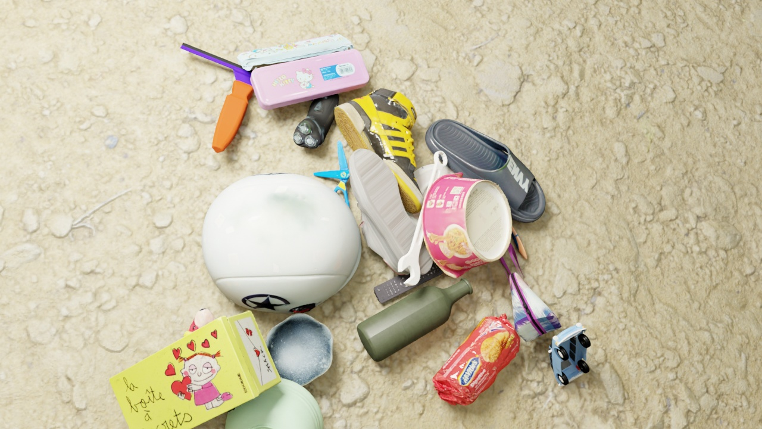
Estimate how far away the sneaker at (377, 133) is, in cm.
99.1
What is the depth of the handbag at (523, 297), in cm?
95.1
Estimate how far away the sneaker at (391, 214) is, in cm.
93.1
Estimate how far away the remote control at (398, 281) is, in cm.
96.5
